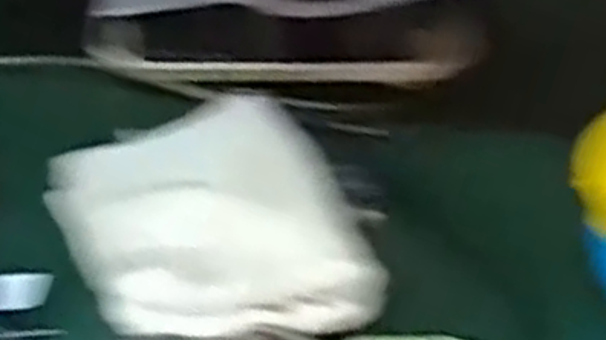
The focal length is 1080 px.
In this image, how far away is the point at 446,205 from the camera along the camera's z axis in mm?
879

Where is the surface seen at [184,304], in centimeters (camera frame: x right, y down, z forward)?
(-6.7, 7.5, 60.2)

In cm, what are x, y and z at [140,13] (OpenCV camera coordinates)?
(-12.9, -12.4, 85.5)

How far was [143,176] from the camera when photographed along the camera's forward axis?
2.330 ft

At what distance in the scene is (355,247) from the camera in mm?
650

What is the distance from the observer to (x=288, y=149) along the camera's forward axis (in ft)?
2.337

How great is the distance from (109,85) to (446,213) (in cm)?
32.0

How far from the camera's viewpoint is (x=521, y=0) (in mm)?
1232

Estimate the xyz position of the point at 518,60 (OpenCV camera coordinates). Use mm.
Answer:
(240, -122, 1244)

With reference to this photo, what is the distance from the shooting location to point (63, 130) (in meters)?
0.945

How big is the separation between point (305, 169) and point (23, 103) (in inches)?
12.95

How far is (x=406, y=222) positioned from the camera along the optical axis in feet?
2.726

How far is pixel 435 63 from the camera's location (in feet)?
2.968

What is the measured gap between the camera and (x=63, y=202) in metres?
0.713

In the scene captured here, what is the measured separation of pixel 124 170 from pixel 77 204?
1.52 inches
